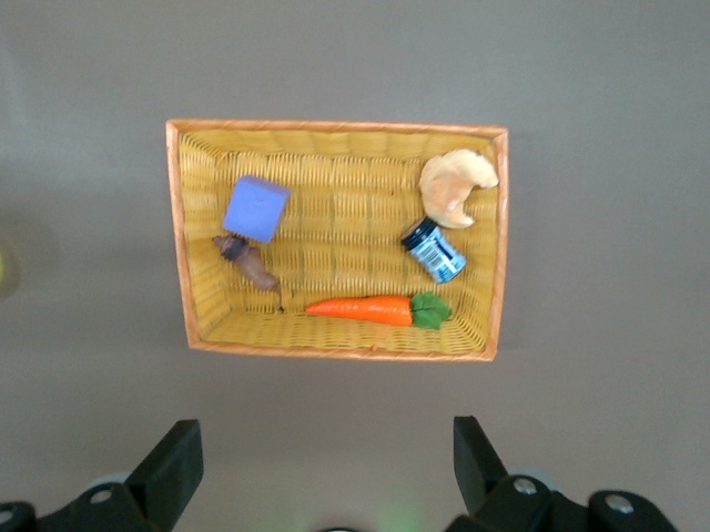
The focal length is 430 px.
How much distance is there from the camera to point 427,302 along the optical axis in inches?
21.80

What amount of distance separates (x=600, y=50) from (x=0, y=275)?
853 mm

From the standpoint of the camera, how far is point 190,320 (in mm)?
538

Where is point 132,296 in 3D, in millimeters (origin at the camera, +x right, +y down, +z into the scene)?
(-317, 41, 603)

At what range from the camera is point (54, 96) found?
0.552m

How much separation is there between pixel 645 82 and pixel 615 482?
0.560 m

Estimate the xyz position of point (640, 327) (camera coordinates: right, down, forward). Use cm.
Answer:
(38.9, 8.2, 58.4)

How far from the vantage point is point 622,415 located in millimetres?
611

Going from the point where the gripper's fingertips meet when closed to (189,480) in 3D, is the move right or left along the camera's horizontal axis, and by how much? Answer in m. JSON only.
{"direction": "left", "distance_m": 0.044}

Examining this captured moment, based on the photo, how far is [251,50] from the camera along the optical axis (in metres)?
0.532

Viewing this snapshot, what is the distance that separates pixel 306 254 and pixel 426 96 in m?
0.254

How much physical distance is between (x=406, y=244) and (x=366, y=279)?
0.078 metres

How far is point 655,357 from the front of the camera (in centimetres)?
59.2

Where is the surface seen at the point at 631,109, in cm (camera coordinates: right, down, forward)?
(34.1, -19.8, 52.9)

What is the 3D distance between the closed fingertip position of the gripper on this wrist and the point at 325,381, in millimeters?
466

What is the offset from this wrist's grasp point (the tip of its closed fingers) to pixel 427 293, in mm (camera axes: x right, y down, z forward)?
(102, -27, 398)

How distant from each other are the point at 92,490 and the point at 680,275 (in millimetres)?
680

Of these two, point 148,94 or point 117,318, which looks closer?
point 148,94

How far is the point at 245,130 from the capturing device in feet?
1.607

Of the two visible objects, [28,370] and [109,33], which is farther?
[28,370]

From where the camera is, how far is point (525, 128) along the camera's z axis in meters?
0.538

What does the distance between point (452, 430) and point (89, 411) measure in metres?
0.542

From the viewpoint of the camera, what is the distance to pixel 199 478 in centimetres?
14.6

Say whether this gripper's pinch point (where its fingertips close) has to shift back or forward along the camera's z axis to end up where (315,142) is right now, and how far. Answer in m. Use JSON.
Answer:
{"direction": "forward", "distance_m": 0.351}

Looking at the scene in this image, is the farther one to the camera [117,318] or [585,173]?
[117,318]
